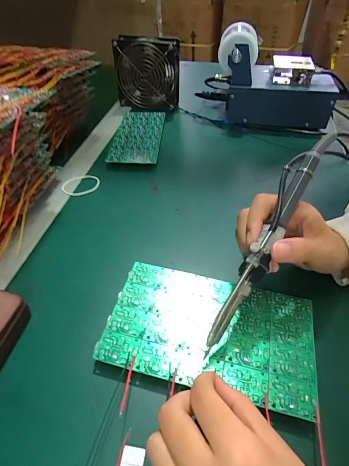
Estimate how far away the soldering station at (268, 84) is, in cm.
52.6
